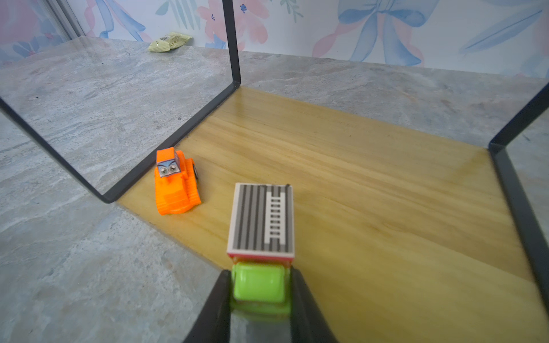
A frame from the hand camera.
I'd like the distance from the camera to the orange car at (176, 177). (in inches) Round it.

About 5 inches.

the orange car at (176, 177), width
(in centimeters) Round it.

Something like 3 centimeters.

